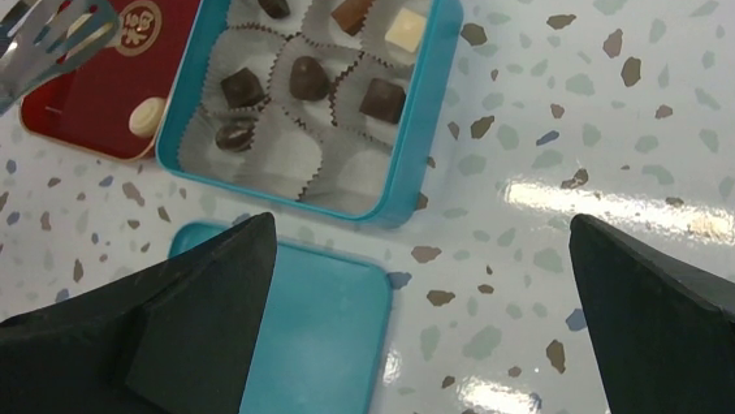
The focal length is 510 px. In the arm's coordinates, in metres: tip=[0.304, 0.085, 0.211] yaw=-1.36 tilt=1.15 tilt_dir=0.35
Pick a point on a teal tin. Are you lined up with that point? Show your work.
Teal tin: pixel (394, 206)
Spot straight below the gripper: (513, 266)
Error right in the picture ≈ -0.069 m
Error up in the picture ≈ 0.037 m
Picture right, in the arm's axes = (cos(yaw), sin(yaw)) = (cos(-1.36), sin(-1.36)) = (0.209, -0.978)
Picture up, in the arm's axes = (-sin(yaw), cos(yaw)) = (0.978, 0.209)
Move = error right · picture right + error up · picture up = -0.069 · (0.209, -0.978) + 0.037 · (0.978, 0.209) = (0.022, 0.075) m
New position = tip + move = (0.304, 0.085) + (0.022, 0.075) = (0.326, 0.160) m
Length of the move = √(0.022² + 0.075²) = 0.078 m
Lined up (within 0.02 m)? 0.078 ≥ 0.02, so no
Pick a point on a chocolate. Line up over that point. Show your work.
Chocolate: pixel (383, 102)
Spot straight below the gripper: (513, 266)
Error right in the picture ≈ -0.085 m
Error up in the picture ≈ 0.115 m
Picture right, in the arm's axes = (cos(yaw), sin(yaw)) = (cos(-1.36), sin(-1.36)) = (0.209, -0.978)
Picture up, in the arm's axes = (-sin(yaw), cos(yaw)) = (0.978, 0.209)
Move = error right · picture right + error up · picture up = -0.085 · (0.209, -0.978) + 0.115 · (0.978, 0.209) = (0.095, 0.107) m
New position = tip + move = (0.304, 0.085) + (0.095, 0.107) = (0.399, 0.192) m
Length of the move = √(0.095² + 0.107²) = 0.143 m
Already lined up (within 0.02 m)? 0.143 ≥ 0.02, so no
